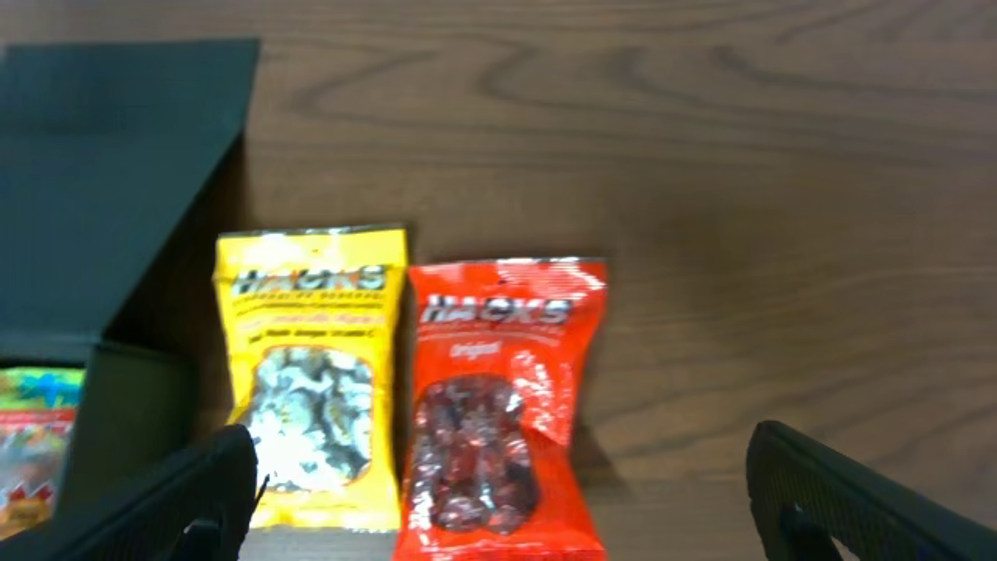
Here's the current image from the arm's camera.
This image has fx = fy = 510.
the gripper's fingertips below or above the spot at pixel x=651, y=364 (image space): Below.
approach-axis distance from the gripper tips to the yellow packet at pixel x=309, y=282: 0.20 m.
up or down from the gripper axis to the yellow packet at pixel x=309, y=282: Down.
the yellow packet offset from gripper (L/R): Left: 0.11 m.
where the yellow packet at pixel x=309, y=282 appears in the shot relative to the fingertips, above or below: Above.
